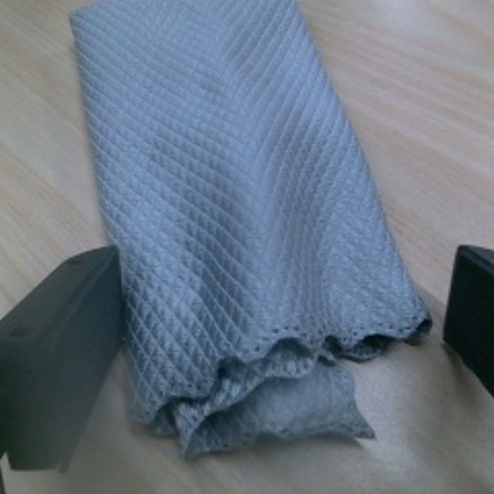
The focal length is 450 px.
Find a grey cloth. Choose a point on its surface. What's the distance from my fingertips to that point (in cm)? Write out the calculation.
Where the fingertips would meet: at (279, 272), depth ~ 11.2 cm
Grey cloth: at (268, 283), depth ~ 8.4 cm
Ahead = object depth - fingertip depth = 8.4 - 11.2 = -2.8 cm
Right of the fingertips ~ -0.4 cm
Down from the fingertips ~ 0.0 cm
Distance = sqrt(ahead**2 + right**2 + down**2) = sqrt((-2.8)**2 + (-0.4)**2 + 0.0**2) = 2.8 cm
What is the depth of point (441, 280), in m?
0.110
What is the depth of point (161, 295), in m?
0.096
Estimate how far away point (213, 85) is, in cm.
11.9
